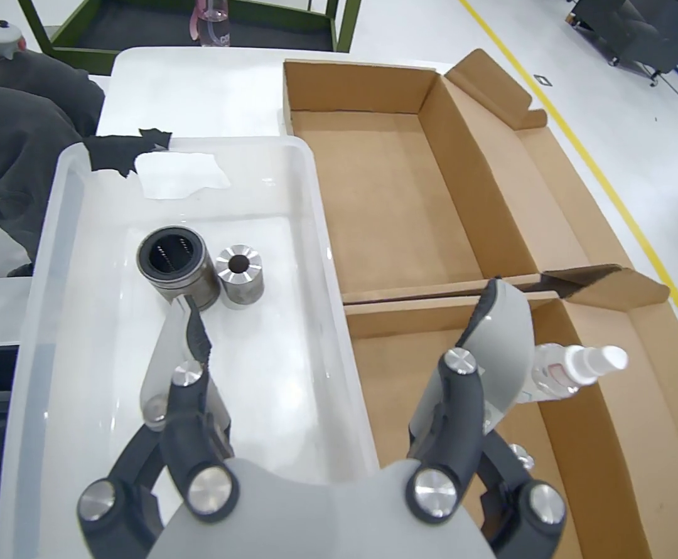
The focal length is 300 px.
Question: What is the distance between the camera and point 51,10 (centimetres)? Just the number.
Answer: 138

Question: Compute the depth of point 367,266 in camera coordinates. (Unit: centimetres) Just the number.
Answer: 33

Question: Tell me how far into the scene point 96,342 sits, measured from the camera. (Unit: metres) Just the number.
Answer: 0.26

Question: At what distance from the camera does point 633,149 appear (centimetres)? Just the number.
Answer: 183

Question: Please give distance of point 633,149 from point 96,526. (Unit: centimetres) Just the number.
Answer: 282

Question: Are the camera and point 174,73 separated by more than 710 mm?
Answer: nope

